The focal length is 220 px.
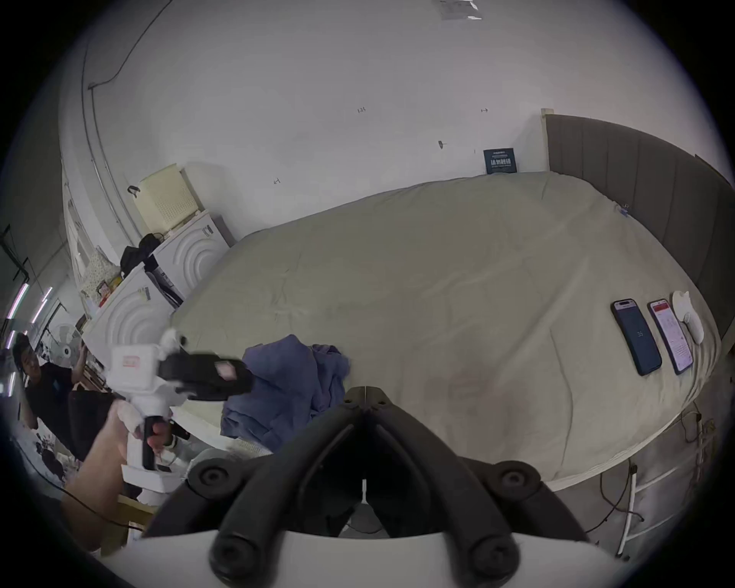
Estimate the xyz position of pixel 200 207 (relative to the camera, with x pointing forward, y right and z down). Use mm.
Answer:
(1321, -1341, -702)

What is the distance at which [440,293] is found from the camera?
0.399 metres

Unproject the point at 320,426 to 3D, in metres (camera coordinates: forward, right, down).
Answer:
(0.066, -0.016, 0.046)

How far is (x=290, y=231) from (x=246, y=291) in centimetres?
49.6

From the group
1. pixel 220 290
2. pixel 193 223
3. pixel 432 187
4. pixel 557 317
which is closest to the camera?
pixel 557 317

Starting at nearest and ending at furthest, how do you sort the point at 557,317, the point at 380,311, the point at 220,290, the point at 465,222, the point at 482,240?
the point at 557,317
the point at 380,311
the point at 482,240
the point at 465,222
the point at 220,290

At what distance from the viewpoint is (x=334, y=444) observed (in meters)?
0.058

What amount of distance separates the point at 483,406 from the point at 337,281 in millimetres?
416

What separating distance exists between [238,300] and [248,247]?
0.591m

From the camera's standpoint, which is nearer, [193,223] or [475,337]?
[475,337]

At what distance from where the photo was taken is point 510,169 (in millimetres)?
884

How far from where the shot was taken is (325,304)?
483mm

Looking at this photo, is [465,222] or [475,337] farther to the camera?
[465,222]

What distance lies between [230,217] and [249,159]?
20.37 inches

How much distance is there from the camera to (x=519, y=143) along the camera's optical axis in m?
0.774

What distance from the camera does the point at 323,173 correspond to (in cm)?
111.0

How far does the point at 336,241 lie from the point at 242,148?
41.51 inches

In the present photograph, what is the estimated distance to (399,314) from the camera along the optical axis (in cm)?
39.4

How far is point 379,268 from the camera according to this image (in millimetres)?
523

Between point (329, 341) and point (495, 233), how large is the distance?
1.549 ft

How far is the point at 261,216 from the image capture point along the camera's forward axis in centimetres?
136.0

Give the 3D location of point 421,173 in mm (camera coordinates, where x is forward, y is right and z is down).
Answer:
(1023, 286, -645)

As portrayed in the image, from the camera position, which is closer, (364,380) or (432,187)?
(364,380)
